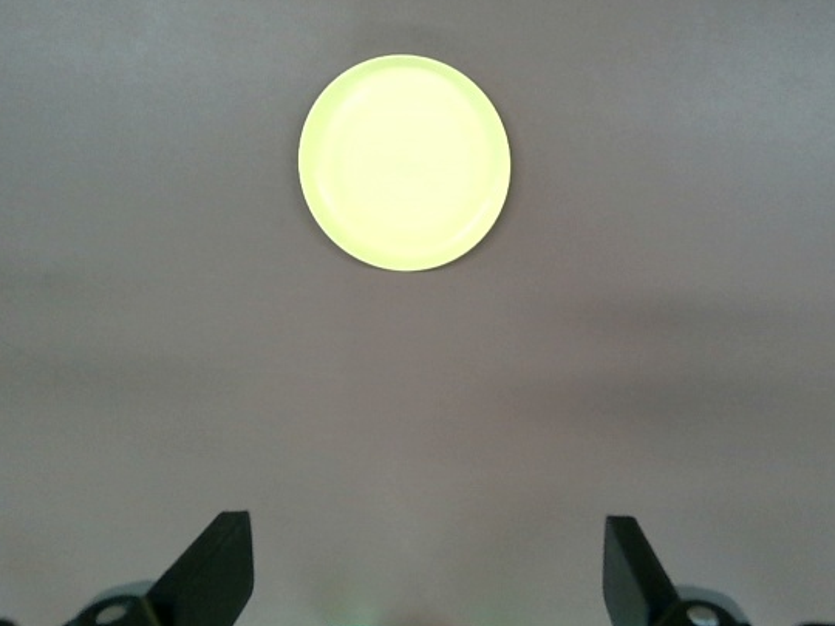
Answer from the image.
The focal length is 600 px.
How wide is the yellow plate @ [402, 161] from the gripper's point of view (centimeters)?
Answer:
The yellow plate @ [402, 161]: about 18.7 centimeters.
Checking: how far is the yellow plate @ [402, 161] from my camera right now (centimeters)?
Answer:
The yellow plate @ [402, 161] sits about 53.6 centimeters away.
